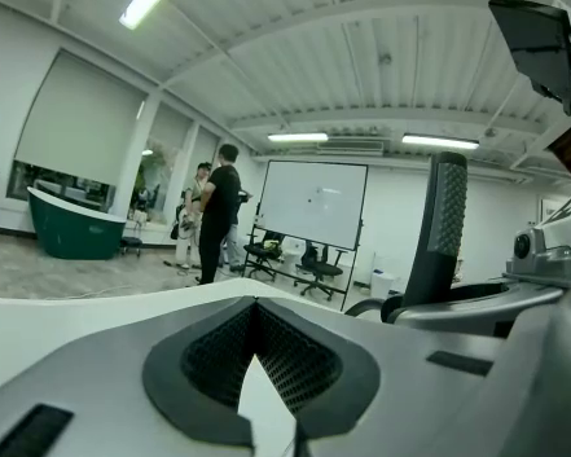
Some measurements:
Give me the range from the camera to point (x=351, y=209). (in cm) Its depth is about 195.6 cm.
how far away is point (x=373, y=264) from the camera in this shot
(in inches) Maybe 149.1 in.
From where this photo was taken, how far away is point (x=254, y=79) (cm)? Its depth is about 223.8 cm.
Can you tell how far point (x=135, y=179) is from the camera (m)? It's 2.370 m away.
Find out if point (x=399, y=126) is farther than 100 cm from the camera yes
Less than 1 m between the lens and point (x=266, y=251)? no
